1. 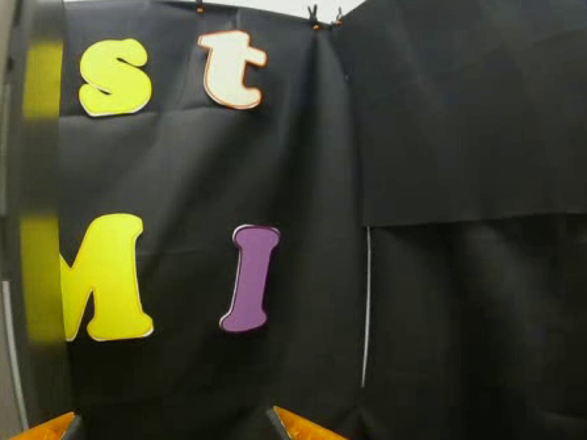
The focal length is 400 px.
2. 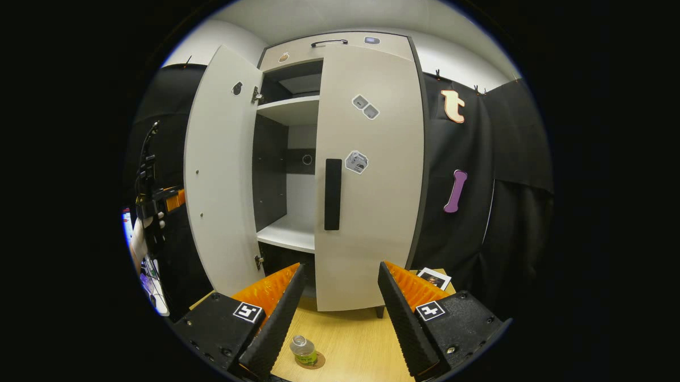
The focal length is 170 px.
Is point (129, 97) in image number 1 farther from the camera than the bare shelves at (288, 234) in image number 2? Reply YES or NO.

YES

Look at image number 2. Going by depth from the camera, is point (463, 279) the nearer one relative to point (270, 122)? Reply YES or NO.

NO

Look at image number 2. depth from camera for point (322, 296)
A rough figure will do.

359 millimetres

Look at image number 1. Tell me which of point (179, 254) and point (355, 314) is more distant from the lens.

point (355, 314)

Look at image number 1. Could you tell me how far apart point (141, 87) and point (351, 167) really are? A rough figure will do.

606 millimetres

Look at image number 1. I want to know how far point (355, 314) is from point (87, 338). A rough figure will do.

714 millimetres

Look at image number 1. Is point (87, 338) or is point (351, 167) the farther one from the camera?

point (351, 167)

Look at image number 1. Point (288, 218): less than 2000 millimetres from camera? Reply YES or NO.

YES

